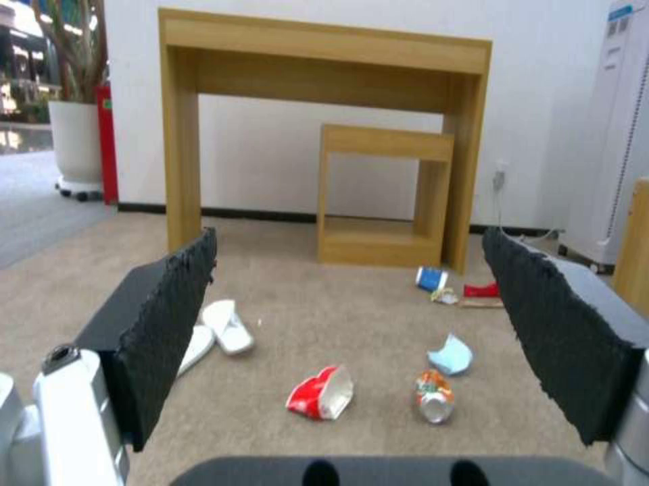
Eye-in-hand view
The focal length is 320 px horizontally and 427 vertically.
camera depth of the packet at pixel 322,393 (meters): 0.682
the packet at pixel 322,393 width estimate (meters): 0.133
